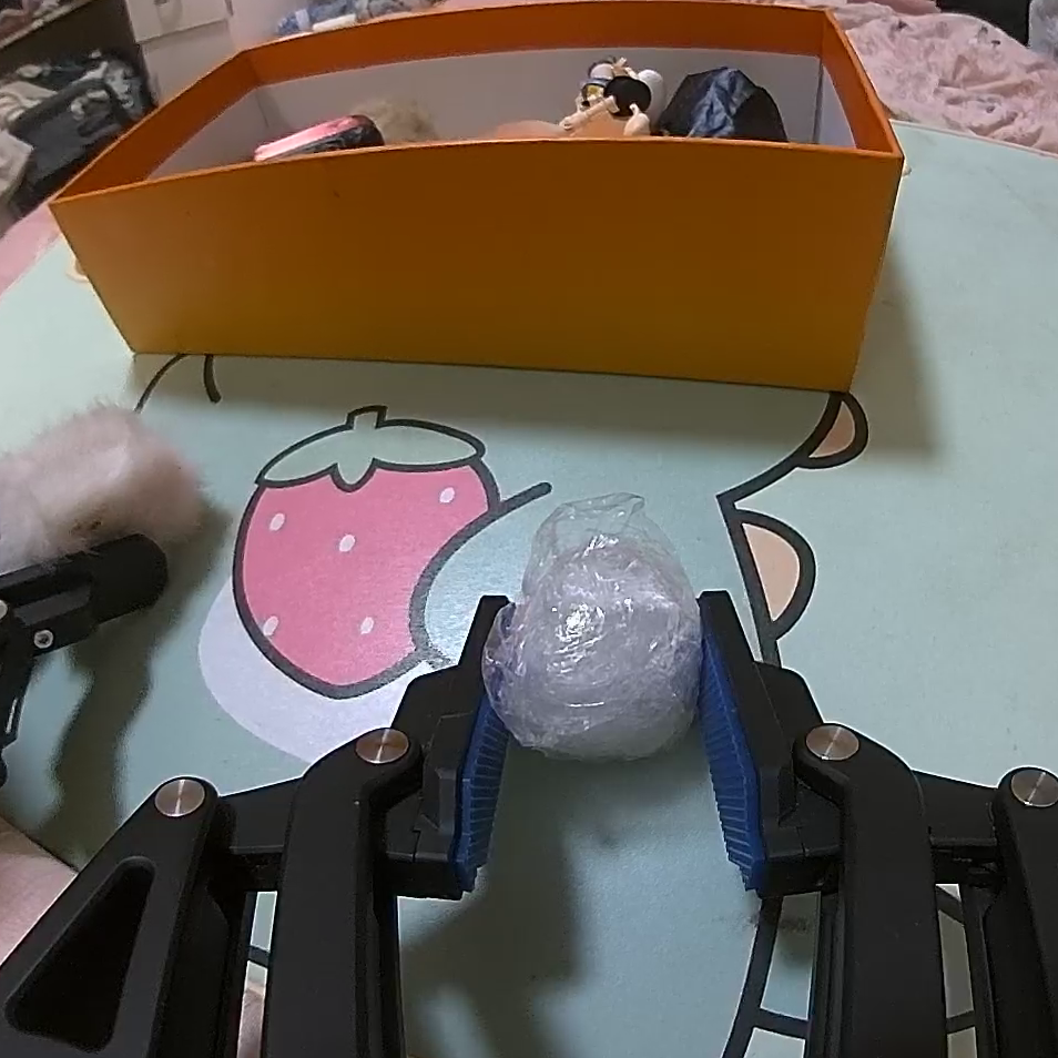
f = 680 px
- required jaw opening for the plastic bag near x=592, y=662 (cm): 3.1
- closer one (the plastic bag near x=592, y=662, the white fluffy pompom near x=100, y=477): plastic bag
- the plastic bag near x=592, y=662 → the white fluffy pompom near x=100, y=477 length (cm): 11.4
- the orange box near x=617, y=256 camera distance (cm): 14.1
